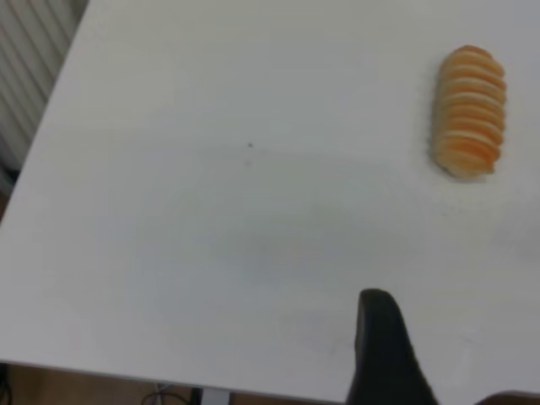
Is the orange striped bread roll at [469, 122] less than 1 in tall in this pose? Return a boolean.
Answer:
False
